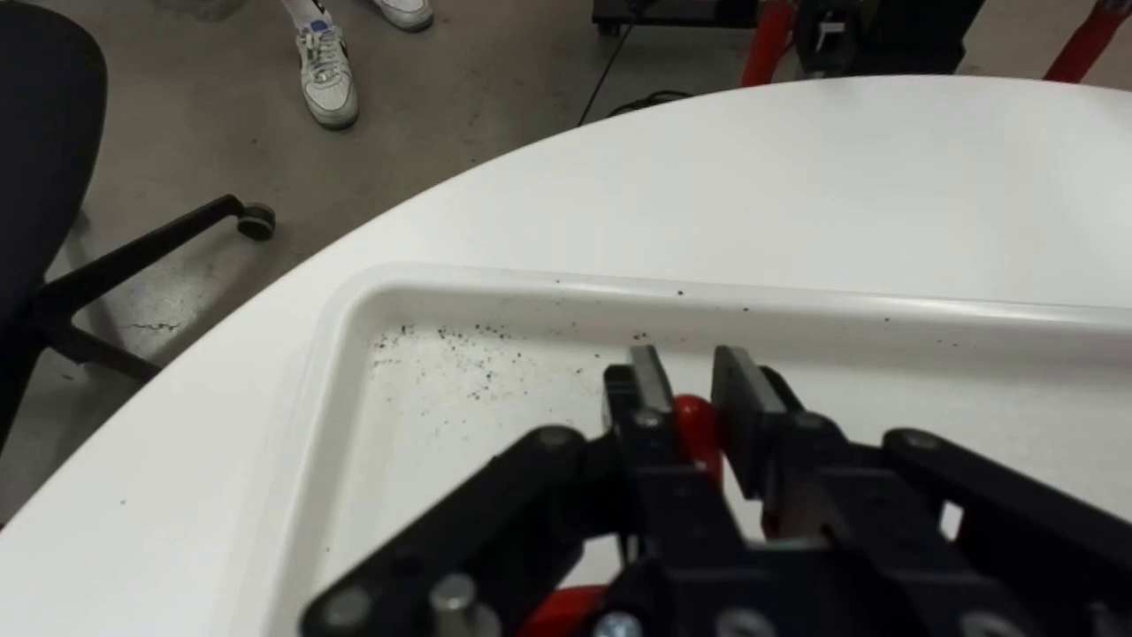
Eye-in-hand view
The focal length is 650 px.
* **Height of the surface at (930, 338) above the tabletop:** 19 millimeters
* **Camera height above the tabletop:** 258 millimeters
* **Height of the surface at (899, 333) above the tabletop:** 20 millimeters
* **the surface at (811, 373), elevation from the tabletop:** 0 millimeters
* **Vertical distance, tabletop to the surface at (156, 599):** 0 millimeters
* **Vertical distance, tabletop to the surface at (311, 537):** 17 millimeters
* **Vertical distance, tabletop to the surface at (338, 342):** 29 millimeters
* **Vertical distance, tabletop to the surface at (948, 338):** 19 millimeters
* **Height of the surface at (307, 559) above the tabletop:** 17 millimeters
